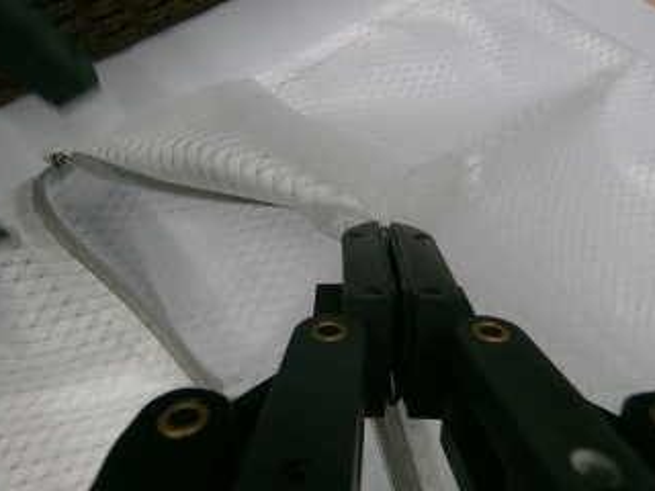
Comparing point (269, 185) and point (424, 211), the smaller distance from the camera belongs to point (269, 185).
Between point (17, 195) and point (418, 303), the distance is 222 mm.
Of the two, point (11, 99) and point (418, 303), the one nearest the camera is point (418, 303).
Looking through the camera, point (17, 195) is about 222 mm away.
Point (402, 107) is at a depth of 256 mm.
